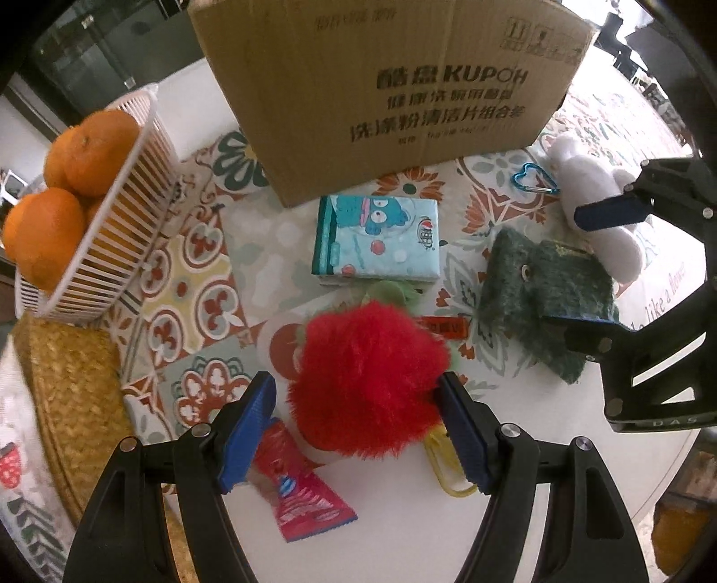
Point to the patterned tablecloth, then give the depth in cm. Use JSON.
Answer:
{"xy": [188, 278], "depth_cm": 18.0}

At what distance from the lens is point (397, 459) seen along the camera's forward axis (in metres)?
0.148

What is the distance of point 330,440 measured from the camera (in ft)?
0.341

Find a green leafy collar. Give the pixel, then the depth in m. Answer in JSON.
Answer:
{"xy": [398, 293], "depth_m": 0.146}

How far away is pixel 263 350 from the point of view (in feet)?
0.545

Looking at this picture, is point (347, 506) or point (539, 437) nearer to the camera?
point (347, 506)

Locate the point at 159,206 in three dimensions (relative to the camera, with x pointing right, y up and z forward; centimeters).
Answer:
(-16.5, 8.3, 17.9)

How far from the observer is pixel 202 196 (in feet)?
0.640

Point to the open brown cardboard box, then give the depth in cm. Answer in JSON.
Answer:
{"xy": [394, 85], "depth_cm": 10.2}

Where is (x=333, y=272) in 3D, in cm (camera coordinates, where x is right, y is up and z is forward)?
(-1.2, 1.8, 14.9)

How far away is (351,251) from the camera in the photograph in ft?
0.483

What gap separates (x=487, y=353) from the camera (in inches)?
6.24

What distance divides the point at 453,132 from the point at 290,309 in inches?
6.35

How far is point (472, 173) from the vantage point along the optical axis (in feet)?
0.606

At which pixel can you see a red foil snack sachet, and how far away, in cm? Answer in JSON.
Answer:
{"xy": [304, 498], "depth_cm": 12.0}

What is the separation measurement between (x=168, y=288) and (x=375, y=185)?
0.580 ft

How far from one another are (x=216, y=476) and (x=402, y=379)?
0.074 m

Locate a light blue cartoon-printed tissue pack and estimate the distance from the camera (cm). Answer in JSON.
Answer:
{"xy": [378, 242], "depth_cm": 14.7}

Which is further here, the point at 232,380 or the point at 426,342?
the point at 232,380

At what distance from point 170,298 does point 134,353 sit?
6.1cm

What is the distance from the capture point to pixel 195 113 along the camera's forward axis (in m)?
0.226

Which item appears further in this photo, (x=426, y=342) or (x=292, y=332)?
(x=292, y=332)
